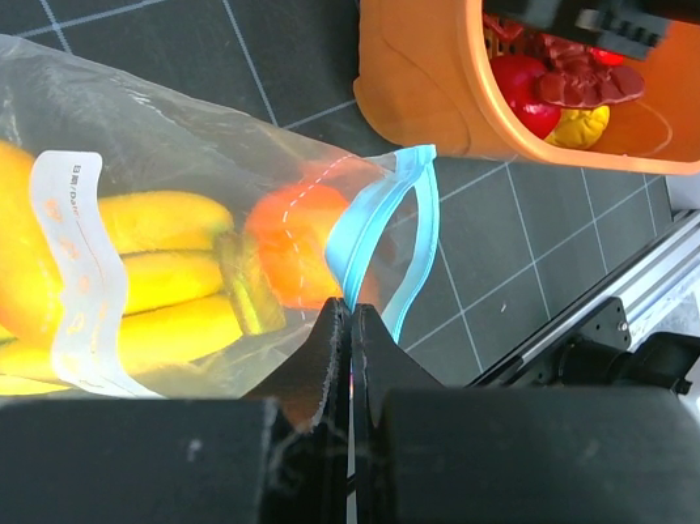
Query: Can you tell me whether the white label at (73, 272) or the light-blue zipper at (364, 220) is closer to the camera? Answer in a sentence.
Result: The light-blue zipper is nearer the lens.
Query: Along the viewing direction, how far away is the spot at pixel (466, 171)? Answer in a sentence.
Result: It's roughly 472 mm from the lens.
Query: What distance separates the spot at pixel (665, 113) from the camera? Tell me briefly.
Result: Close to 418 mm.
Query: What is the direct line distance between the light-blue zipper at (364, 220) and the white label at (73, 272)? Tell me briefly.
Result: Looks like 174 mm.
Query: How far from the camera would you say the spot at pixel (229, 18) is? Tell me briefly.
Result: Around 356 mm.
